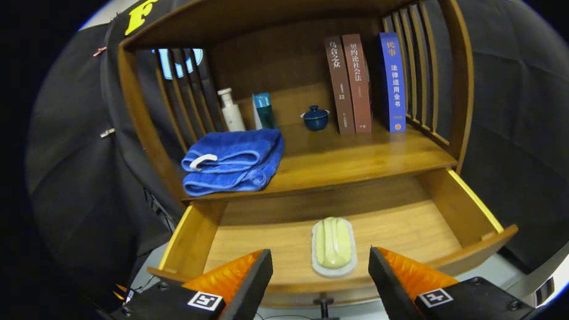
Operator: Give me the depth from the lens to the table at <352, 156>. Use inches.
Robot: Somewhere near 14.5 inches.
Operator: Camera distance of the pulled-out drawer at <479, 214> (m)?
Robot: Approximately 0.177 metres.
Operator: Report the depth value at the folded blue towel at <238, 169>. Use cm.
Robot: It's 34.1 centimetres away.
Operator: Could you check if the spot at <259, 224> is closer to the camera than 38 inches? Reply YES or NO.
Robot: YES
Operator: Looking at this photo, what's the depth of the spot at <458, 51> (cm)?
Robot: The depth is 17.1 centimetres.
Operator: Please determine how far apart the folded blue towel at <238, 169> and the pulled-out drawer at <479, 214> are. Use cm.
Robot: Approximately 39.8 centimetres.
